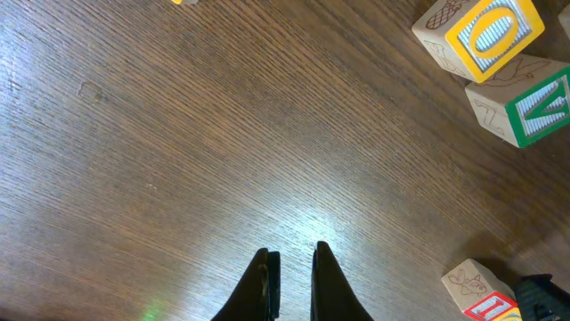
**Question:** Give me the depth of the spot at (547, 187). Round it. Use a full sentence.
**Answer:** From the lens, the spot at (547, 187) is about 8 in away.

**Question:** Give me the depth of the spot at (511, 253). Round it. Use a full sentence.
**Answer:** From the lens, the spot at (511, 253) is about 9 in away.

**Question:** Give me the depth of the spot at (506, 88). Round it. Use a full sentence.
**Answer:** From the lens, the spot at (506, 88) is about 5 in away.

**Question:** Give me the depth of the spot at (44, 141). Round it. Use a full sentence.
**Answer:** From the lens, the spot at (44, 141) is about 6 in away.

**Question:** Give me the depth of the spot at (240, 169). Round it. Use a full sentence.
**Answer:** From the lens, the spot at (240, 169) is about 7 in away.

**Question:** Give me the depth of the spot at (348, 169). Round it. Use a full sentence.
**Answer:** From the lens, the spot at (348, 169) is about 7 in away.

